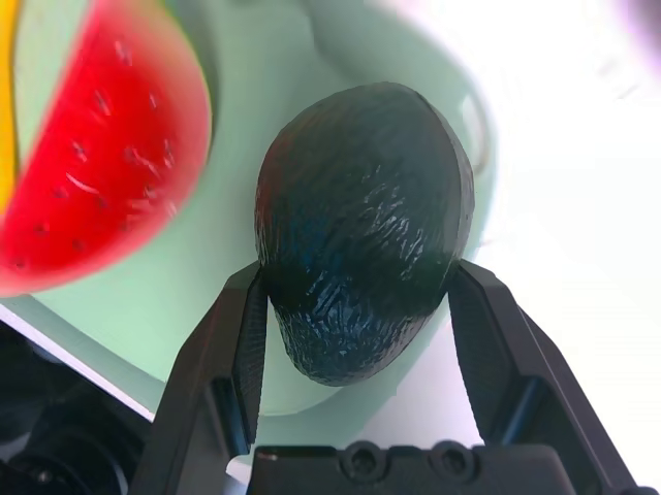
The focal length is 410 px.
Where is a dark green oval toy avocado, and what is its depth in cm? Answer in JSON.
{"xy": [363, 228], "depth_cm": 9.6}
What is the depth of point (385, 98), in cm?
10.3
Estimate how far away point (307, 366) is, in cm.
12.3
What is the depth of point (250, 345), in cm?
10.0
